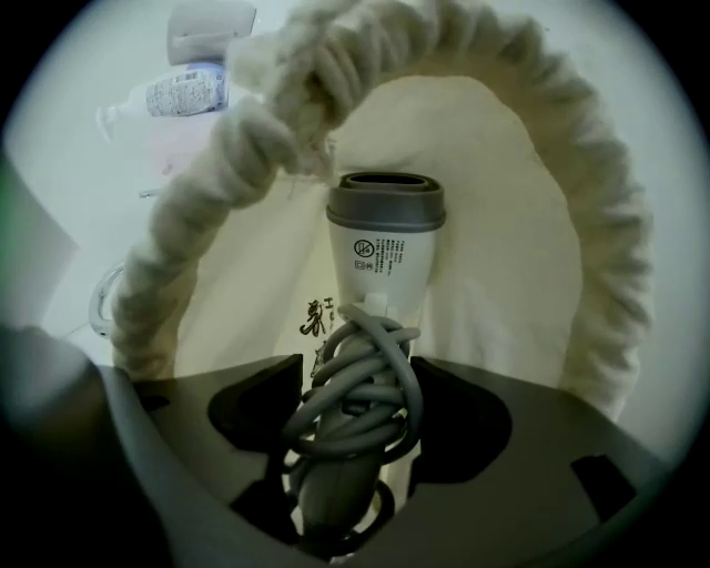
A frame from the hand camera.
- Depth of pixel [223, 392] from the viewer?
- 0.046 meters
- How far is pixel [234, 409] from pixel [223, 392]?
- 0.011 meters
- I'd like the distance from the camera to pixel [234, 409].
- 0.039 meters
